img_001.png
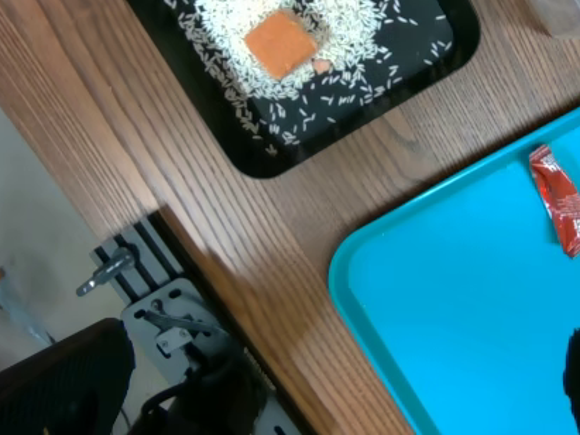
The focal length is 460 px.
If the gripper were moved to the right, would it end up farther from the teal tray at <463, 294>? Nope.
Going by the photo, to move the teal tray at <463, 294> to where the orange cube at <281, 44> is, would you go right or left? left
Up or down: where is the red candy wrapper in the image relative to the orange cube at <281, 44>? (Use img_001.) down
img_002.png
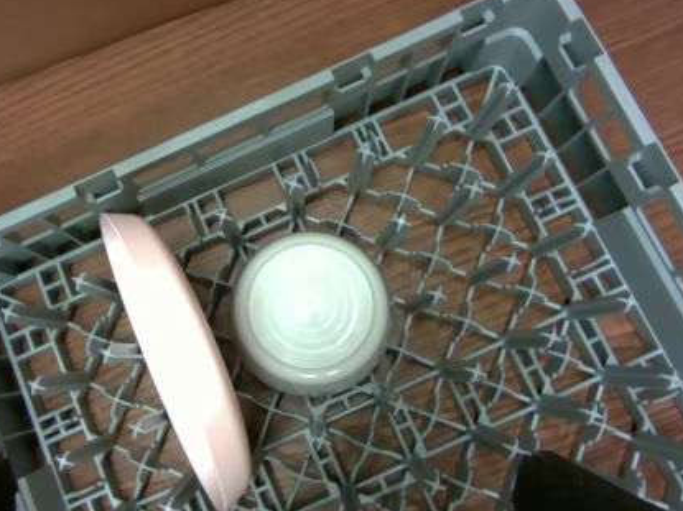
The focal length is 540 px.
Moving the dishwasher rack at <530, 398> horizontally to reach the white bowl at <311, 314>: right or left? left
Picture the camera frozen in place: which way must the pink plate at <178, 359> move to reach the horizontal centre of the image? right
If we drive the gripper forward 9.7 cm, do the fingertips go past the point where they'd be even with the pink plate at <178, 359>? Nope.
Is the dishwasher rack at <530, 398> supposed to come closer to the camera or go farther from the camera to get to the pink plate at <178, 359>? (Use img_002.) closer
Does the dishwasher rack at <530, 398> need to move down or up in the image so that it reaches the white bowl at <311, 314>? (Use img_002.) up
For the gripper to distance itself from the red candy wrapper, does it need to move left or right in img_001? left
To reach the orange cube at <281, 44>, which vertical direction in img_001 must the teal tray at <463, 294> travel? up
